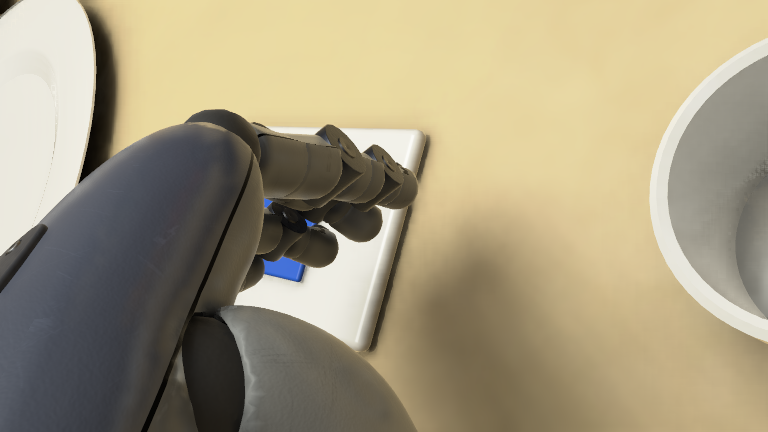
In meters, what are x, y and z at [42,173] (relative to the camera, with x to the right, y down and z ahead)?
(-0.235, -0.029, 0.497)

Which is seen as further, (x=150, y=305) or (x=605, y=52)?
(x=605, y=52)

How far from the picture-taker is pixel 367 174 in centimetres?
19.2

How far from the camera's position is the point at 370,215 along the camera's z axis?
226 millimetres

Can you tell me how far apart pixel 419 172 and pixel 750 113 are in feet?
0.44

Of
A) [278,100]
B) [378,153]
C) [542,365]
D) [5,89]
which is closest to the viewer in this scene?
[378,153]

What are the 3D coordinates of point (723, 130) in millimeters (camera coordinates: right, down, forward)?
(82, -21, 174)

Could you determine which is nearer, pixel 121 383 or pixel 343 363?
pixel 121 383

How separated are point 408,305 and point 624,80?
0.360 feet

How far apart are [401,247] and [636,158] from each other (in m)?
0.09

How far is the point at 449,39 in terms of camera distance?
0.974 ft

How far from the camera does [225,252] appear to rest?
111 mm

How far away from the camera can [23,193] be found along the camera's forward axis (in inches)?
19.99

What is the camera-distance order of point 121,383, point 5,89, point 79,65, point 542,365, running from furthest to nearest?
point 5,89 → point 79,65 → point 542,365 → point 121,383

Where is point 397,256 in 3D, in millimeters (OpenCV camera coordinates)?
(5, 16, 281)

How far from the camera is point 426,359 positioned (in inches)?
10.16

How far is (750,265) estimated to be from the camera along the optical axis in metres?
0.19

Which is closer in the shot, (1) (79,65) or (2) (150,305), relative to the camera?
(2) (150,305)

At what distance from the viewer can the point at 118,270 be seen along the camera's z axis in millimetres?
95

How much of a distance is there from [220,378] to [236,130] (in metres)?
0.06

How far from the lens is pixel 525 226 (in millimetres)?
248

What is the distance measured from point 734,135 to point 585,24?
9.4 cm

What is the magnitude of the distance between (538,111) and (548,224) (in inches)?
1.70
